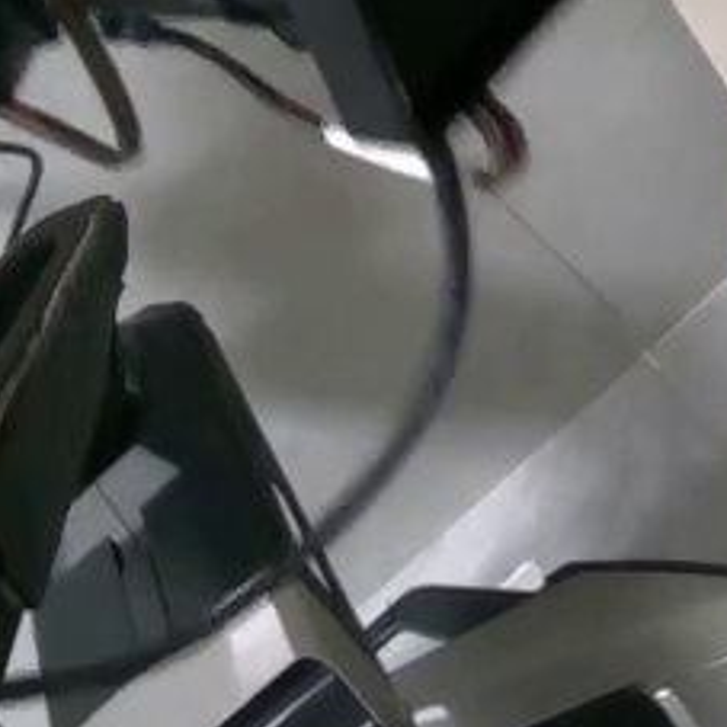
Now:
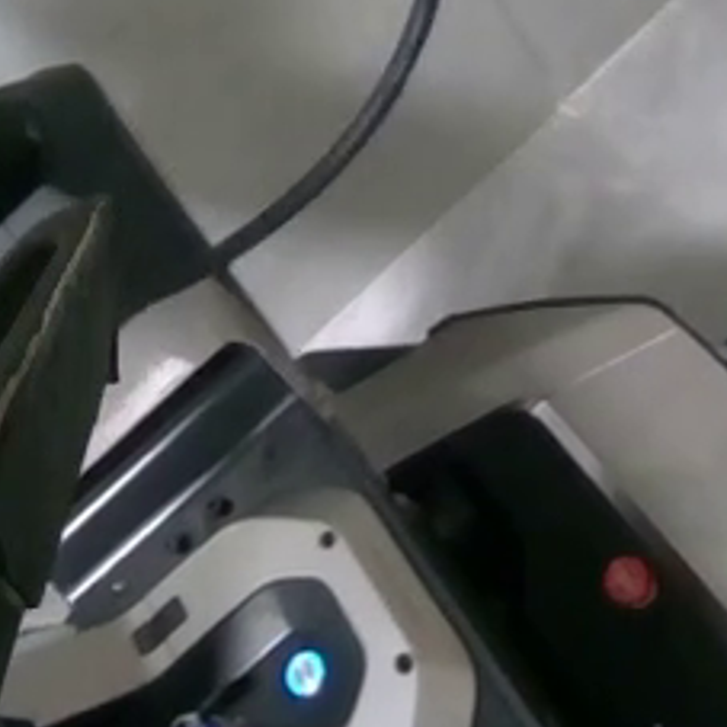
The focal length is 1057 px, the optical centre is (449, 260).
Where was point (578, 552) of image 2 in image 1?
out of view
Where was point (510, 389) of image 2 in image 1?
[630, 667]
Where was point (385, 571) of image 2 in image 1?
out of view
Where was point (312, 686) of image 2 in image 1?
out of view
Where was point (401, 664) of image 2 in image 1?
out of view
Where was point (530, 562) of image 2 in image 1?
out of view
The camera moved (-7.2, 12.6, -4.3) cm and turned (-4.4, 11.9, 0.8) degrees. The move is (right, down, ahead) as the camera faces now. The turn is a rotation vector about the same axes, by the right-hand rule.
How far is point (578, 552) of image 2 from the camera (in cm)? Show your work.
Match in image 1: out of view, so can't triangulate
Depth ≈ 73.6 cm
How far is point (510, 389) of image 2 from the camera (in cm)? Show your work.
Match in image 1: (630, 667)
Lens distortion: small
Without the rotation = (630, 667) rotated by (4.4, -11.9, -0.8) degrees = (412, 570)
Disparity in y = 570 - 389 = 181 px
Pixels from centre = 570 - 260 = 310 px
Depth = (focal length · move down - pixels from centre · move ahead) / disparity = (1057 · 12.6 - 310 · (-4.3)) / 181 = (13318.2 - (-1333)) / 181 = 14651.2 / 181 = 80.9 cm
